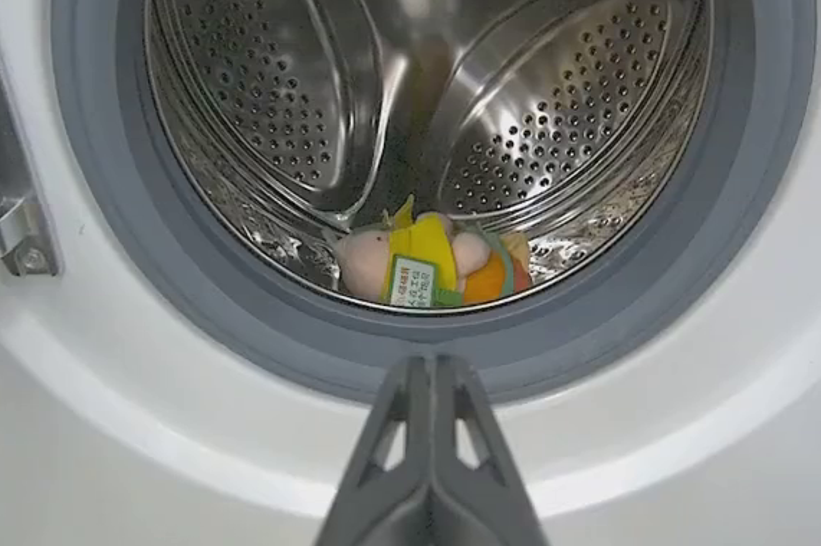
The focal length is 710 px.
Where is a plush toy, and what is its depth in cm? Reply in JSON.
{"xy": [417, 262], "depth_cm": 53.9}
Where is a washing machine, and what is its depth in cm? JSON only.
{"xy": [46, 75], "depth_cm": 30.9}
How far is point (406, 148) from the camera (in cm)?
72.3
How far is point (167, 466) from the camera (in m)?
0.413
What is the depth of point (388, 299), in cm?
52.1
